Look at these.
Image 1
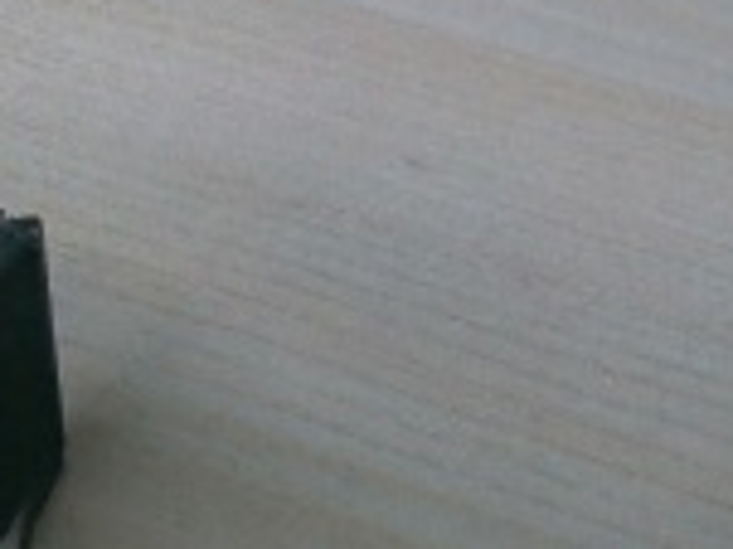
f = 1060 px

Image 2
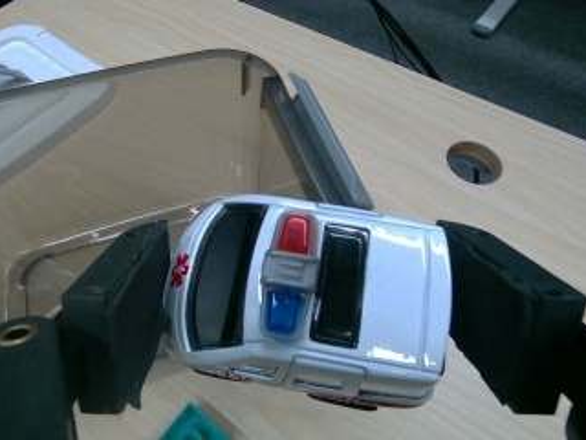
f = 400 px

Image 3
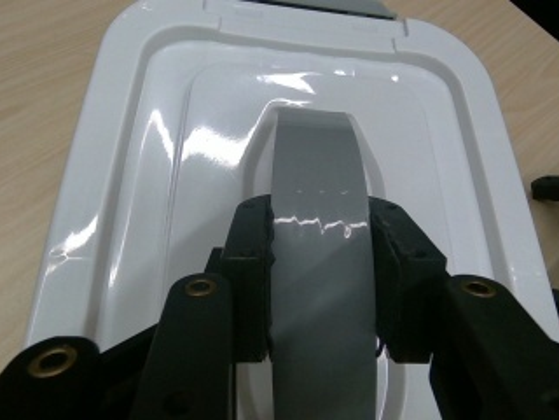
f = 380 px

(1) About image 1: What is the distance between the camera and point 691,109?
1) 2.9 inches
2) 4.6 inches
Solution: 2)
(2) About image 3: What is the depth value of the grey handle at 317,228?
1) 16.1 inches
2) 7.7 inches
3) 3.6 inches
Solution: 3)
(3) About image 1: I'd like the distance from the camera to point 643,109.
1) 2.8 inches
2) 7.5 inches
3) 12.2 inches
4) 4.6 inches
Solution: 4)
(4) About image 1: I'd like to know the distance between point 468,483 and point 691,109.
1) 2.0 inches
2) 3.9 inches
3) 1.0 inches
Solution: 1)
